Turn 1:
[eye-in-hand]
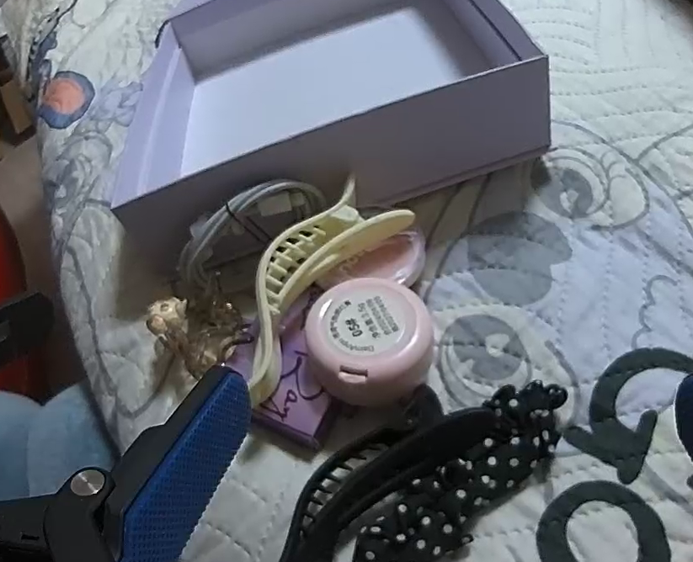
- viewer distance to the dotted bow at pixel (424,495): 169 mm.
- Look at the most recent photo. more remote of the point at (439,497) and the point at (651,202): The point at (651,202).
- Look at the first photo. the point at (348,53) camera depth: 349 mm.
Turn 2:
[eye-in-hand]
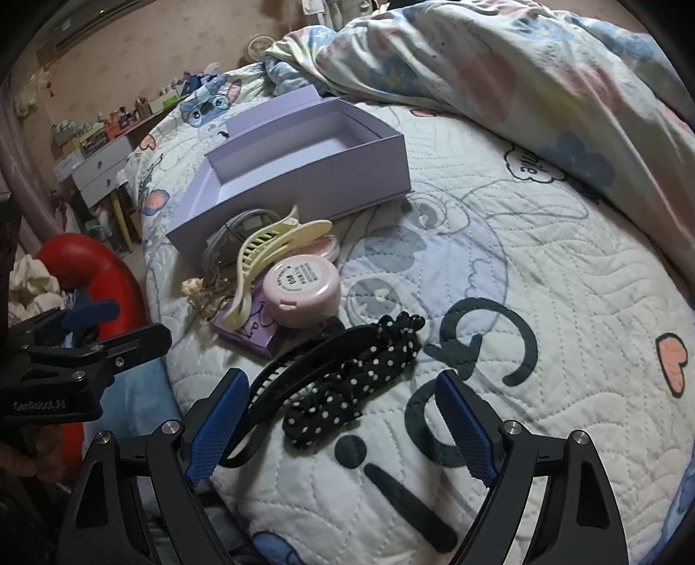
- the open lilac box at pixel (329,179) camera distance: 201 mm.
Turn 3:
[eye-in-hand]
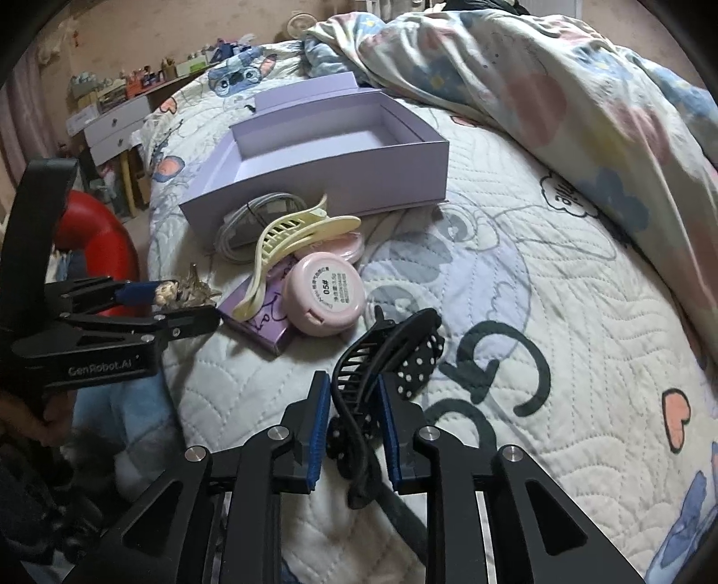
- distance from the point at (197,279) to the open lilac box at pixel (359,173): 144 mm.
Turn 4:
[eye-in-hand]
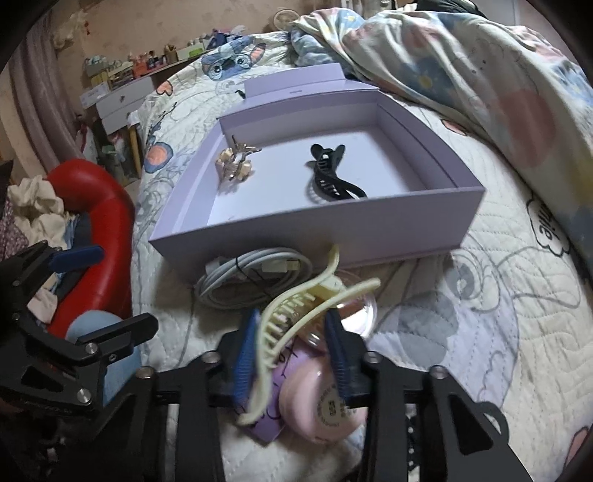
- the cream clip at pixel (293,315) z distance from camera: 116 mm.
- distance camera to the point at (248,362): 85 mm.
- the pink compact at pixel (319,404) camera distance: 87 mm.
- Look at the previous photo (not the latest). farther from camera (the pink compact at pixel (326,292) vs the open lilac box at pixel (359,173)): The open lilac box.
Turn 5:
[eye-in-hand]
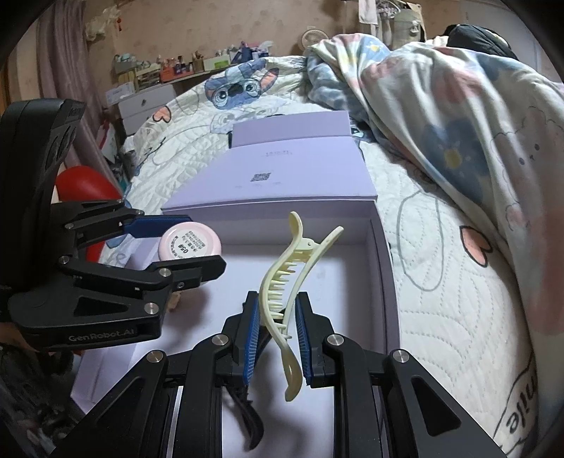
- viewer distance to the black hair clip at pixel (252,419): 103 mm.
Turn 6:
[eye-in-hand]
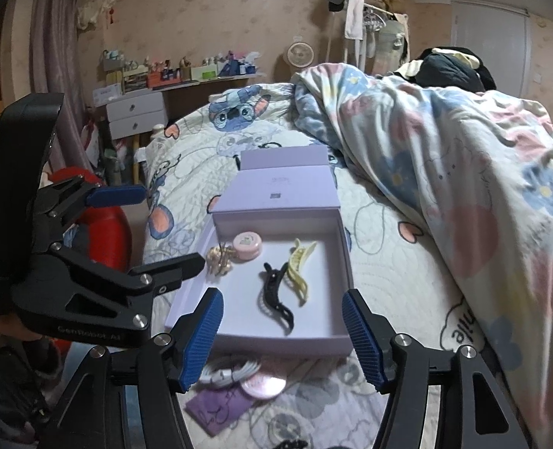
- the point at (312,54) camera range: 1505 mm.
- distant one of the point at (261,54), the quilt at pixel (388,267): The point at (261,54).
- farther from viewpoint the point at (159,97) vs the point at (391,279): The point at (159,97).
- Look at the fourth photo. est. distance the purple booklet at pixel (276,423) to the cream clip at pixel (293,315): 62 mm.
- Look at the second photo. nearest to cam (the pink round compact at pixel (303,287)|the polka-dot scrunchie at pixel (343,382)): The polka-dot scrunchie.
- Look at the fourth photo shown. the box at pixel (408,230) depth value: 125 mm.
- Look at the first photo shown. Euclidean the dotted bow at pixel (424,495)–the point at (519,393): 52 mm.
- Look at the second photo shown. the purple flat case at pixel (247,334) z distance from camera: 164 mm.
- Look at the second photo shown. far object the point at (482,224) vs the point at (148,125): The point at (148,125).
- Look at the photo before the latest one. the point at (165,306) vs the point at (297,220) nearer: The point at (165,306).
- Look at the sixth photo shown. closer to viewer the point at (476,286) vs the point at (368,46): The point at (476,286).
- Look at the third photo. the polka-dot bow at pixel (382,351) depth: 130 mm.
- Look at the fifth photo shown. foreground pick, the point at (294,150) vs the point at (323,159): The point at (323,159).
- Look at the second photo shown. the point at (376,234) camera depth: 218 mm.
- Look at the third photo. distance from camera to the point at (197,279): 181 mm.
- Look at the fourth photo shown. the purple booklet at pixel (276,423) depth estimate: 98 mm.
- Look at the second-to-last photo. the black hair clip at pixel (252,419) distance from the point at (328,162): 249 mm.
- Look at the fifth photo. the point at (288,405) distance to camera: 120 mm.
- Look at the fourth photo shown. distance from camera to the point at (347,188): 172 mm.
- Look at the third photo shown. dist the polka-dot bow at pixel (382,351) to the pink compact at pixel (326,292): 47 mm.
